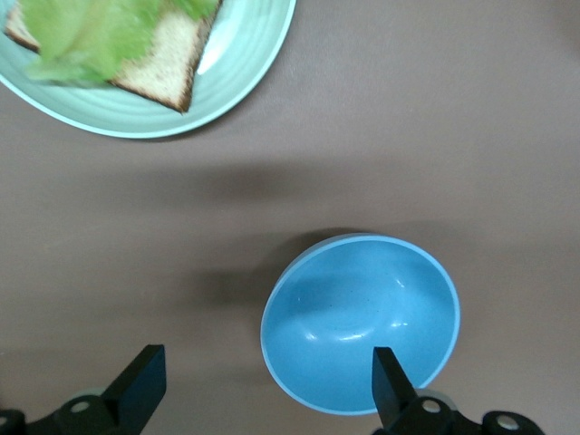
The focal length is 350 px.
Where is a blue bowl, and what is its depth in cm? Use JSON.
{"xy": [360, 312], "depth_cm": 27.8}
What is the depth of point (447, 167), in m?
0.263
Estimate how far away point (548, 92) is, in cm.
25.4
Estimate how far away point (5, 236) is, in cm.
24.9
